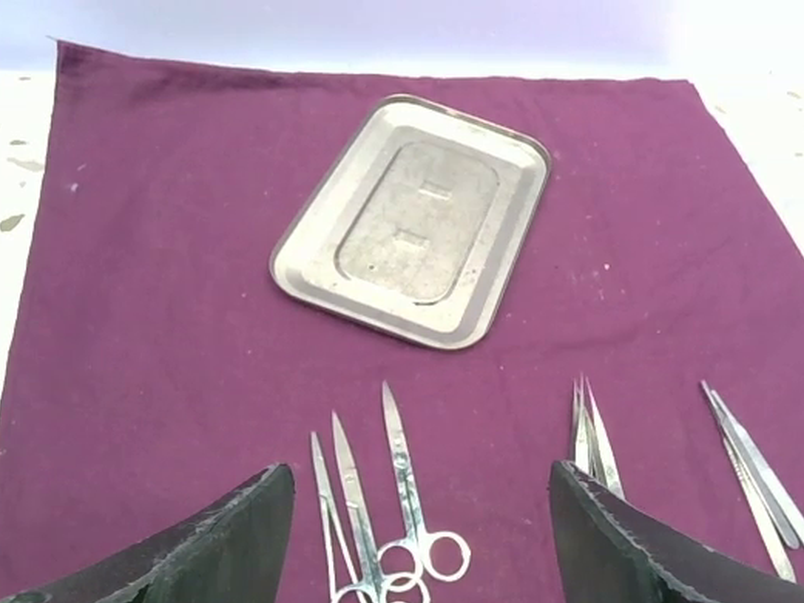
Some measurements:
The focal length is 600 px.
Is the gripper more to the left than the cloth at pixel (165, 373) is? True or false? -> False
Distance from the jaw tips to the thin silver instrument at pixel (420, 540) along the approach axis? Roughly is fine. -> The approach depth from the fingertips to the thin silver instrument at pixel (420, 540) is about 8 cm.
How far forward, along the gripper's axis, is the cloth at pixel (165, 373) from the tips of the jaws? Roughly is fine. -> The along-axis distance from the fingertips to the cloth at pixel (165, 373) works out to 17 cm.
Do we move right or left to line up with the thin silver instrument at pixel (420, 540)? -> To grasp the thin silver instrument at pixel (420, 540), the jaws have to slide left.
